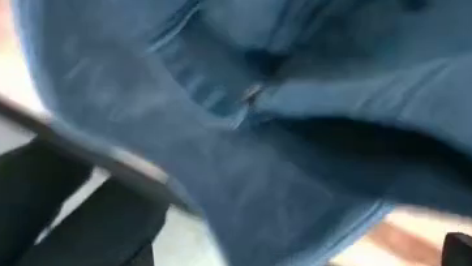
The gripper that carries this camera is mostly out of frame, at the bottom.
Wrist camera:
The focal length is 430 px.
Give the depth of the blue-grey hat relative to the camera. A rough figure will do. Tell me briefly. 13 cm.
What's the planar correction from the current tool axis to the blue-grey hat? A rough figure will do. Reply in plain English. 1 cm right and 3 cm up to line up with the blue-grey hat.
